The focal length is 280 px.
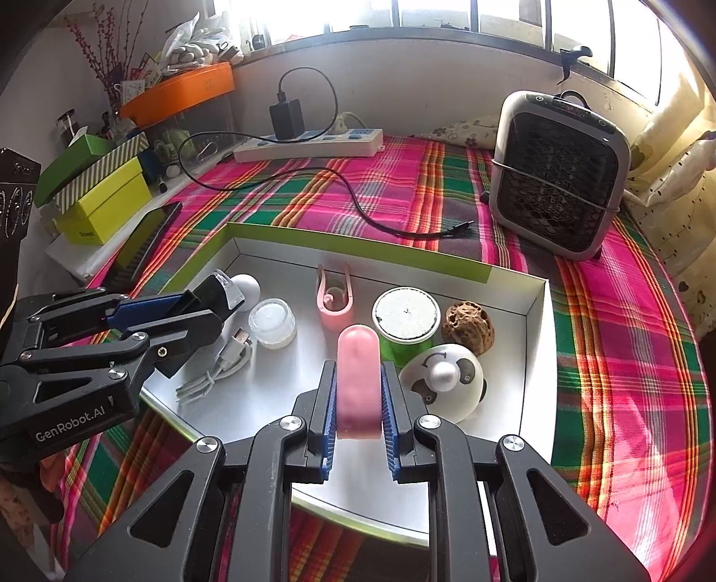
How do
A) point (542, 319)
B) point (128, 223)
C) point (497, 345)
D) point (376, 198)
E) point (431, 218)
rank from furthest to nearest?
point (128, 223), point (376, 198), point (431, 218), point (497, 345), point (542, 319)

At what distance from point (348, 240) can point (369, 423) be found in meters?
0.11

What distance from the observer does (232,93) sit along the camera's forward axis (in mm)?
461

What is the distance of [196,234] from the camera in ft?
0.88

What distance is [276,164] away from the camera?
1.246ft

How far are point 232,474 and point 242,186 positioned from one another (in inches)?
14.33

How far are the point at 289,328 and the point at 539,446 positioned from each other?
0.15 metres

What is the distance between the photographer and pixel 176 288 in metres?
0.17

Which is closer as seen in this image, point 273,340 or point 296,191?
point 273,340

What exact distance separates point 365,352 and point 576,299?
17.9 cm

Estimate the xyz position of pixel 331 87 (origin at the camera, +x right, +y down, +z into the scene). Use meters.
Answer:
(-0.046, -0.404, 0.406)

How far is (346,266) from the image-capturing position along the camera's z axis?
0.593 feet

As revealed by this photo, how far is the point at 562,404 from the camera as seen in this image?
120 mm

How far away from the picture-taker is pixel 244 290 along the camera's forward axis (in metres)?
0.17

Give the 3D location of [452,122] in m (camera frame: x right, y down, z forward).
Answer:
(0.174, -0.322, 0.401)

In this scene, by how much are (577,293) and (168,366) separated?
0.29m

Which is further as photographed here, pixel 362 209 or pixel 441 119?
pixel 441 119

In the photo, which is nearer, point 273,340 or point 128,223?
point 273,340

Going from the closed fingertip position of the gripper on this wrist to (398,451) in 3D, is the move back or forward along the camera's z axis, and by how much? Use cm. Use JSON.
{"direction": "back", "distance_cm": 5.8}

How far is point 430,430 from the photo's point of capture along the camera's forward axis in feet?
0.24

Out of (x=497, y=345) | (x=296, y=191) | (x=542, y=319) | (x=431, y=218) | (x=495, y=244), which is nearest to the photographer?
(x=542, y=319)

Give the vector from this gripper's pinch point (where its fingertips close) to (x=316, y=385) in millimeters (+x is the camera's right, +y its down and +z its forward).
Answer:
(-23, 10, 17)

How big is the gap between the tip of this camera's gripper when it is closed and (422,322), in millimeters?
40

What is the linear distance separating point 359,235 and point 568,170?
18.3cm

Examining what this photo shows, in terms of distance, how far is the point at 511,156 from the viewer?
172 millimetres

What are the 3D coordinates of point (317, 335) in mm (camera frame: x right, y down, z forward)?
(-23, 22, 167)

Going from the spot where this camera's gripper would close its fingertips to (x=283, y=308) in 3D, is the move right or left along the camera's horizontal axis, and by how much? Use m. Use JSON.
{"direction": "left", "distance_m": 0.044}
